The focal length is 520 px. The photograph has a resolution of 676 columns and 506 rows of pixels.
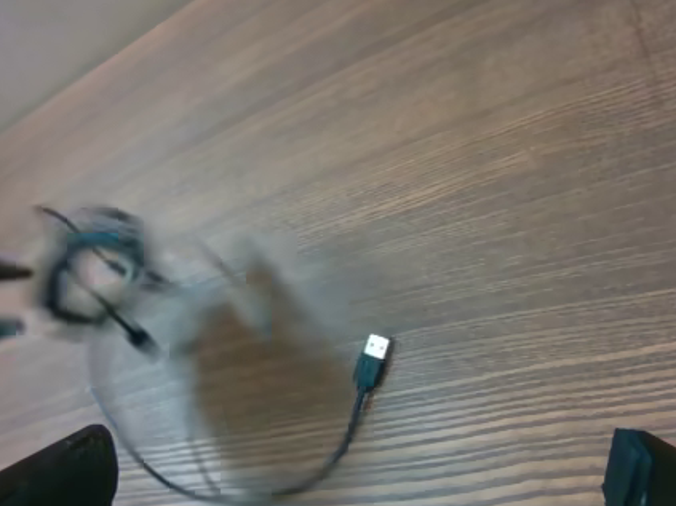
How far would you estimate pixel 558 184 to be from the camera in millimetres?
293

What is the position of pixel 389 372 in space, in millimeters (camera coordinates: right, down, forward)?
(31, 72, 308)

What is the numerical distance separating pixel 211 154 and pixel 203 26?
195 millimetres

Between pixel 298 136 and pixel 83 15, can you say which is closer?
pixel 298 136

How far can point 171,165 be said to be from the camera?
0.522 m

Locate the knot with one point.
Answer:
[107,257]

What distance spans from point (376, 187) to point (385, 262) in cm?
6.0

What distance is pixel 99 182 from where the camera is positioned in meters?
0.589

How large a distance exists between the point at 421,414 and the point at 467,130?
0.608 feet

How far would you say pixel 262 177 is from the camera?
1.437ft

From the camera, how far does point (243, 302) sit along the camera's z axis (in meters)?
0.397

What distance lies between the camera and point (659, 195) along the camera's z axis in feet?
0.852

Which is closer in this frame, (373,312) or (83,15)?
(373,312)

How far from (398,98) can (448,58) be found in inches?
1.78

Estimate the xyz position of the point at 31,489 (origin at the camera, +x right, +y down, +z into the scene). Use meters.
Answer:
(-0.042, 0.033, 0.073)

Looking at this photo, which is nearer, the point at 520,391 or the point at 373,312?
the point at 520,391

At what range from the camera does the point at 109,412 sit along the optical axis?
435mm

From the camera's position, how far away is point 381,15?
43.4 centimetres
